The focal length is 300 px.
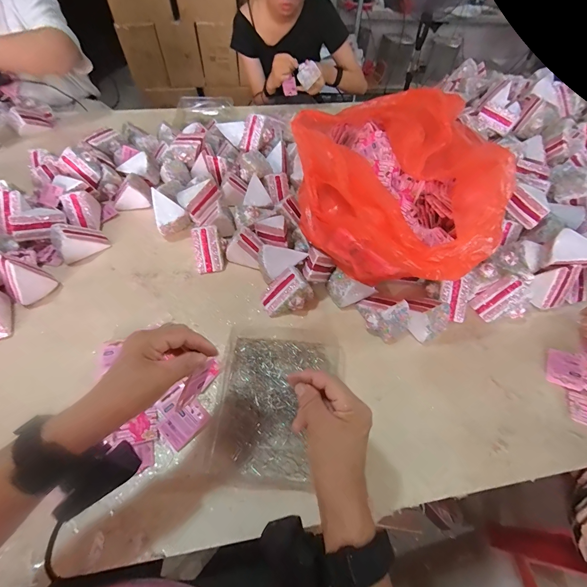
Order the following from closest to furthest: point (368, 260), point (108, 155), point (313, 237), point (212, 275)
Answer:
point (368, 260) → point (313, 237) → point (212, 275) → point (108, 155)

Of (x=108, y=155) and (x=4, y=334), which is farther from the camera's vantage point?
(x=108, y=155)

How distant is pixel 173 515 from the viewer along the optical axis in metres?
0.376

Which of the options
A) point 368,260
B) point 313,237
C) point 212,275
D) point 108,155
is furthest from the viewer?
point 108,155

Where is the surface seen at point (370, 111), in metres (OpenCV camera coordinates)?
(0.178, -0.419, 0.690)

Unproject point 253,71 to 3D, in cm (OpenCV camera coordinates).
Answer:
(-27.4, -152.8, 205.4)

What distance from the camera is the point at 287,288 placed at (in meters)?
0.535

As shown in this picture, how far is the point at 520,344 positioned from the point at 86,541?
70.7cm

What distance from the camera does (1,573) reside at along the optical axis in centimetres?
34.7

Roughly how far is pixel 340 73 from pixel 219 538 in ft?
4.950

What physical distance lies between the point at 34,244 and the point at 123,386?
1.945 ft

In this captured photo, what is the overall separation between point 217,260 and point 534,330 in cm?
62.4

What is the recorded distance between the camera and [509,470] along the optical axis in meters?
0.412

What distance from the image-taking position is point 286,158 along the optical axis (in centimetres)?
79.1

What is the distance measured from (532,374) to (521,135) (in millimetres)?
760

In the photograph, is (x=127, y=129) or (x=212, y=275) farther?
(x=127, y=129)

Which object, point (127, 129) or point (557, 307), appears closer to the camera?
point (557, 307)

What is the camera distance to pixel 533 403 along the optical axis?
47.3cm

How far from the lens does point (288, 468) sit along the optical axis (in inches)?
15.84

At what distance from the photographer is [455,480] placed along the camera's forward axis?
0.399 m

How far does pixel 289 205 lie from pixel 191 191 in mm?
226

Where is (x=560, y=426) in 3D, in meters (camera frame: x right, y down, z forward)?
(0.403, 0.201, 0.452)

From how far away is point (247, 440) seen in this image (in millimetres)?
421
